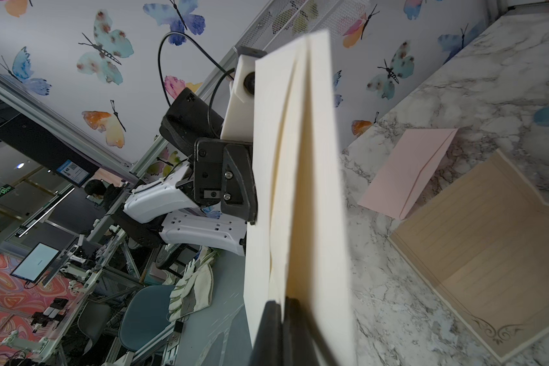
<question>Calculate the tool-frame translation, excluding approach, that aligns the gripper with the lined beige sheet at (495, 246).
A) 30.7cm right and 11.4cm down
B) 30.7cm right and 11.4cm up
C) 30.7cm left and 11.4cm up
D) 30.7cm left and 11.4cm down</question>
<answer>A) 30.7cm right and 11.4cm down</answer>
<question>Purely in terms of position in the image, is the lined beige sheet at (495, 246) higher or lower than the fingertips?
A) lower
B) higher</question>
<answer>B) higher</answer>
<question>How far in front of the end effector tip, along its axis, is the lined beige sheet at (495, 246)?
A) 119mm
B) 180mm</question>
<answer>B) 180mm</answer>
